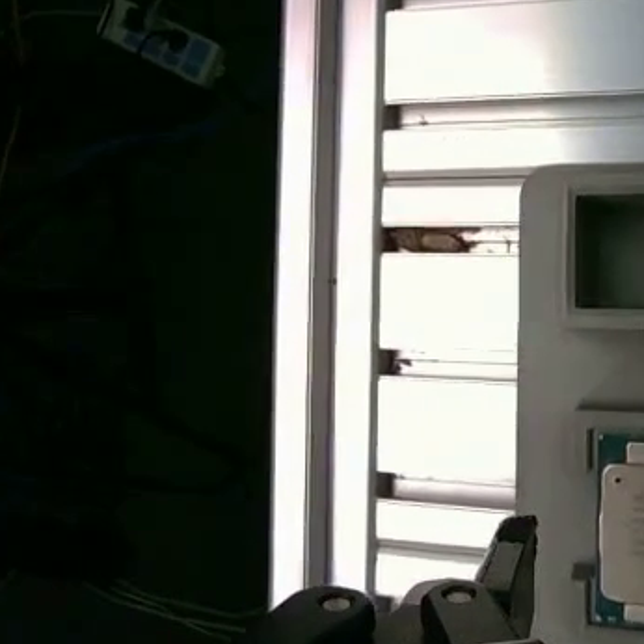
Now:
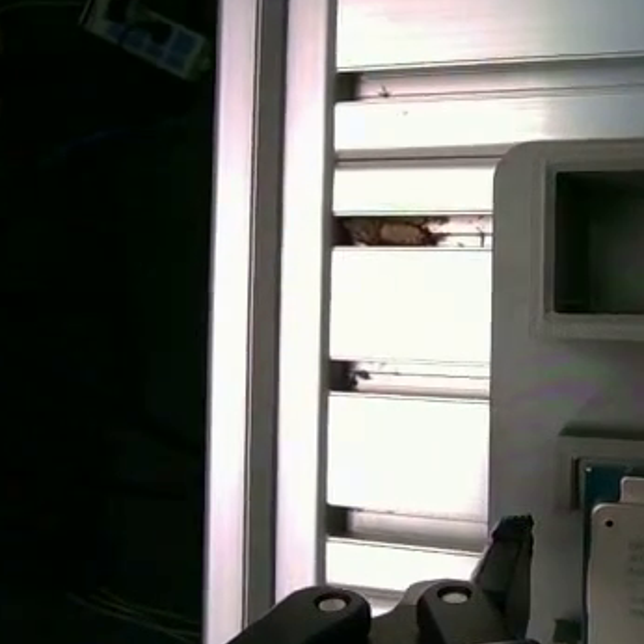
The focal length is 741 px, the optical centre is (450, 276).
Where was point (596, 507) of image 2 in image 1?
[606, 467]
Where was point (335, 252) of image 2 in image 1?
[384, 257]
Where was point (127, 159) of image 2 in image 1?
[144, 163]
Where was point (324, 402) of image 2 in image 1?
[374, 386]
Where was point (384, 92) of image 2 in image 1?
[423, 120]
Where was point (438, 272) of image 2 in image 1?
[472, 274]
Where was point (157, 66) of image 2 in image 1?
[174, 73]
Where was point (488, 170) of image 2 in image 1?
[514, 188]
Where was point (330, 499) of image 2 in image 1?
[379, 467]
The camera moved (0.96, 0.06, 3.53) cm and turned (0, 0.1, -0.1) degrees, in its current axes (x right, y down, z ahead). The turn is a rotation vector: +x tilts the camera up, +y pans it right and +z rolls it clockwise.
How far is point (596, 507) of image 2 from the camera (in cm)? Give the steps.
Match in image 1: (606, 467)
Lens distortion: small
With the camera's turn undone = (606, 467) rotated by (0, -0.1, 0.1) degrees = (604, 467)
Shift in y = 467 − 507 = -40 px
Pixels from centre = 467 − 276 = 191 px
Depth = (focal length × move down − pixels from centre × move ahead) ÷ shift = (741 × 0.06 − 191 × 3.53) ÷ (-40) = (44.46 − 674.23) ÷ (-40) = -629.77 ÷ (-40) = 15.7 cm
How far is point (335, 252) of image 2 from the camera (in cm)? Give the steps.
Match in image 1: (384, 257)
Lens distortion: small
With the camera's turn undone = (384, 257) rotated by (0, -0.1, 0.1) degrees = (383, 257)
Shift in x = 383 − 335 = 48 px
Pixels from centre = 383 − 450 = -67 px
Depth = (focal length × move right − pixels from centre × move ahead) ÷ shift = (741 × 0.96 − (-67) × 3.53) ÷ 48 = (711.36 − (-236.51)) ÷ 48 = 947.87 ÷ 48 = 19.7 cm
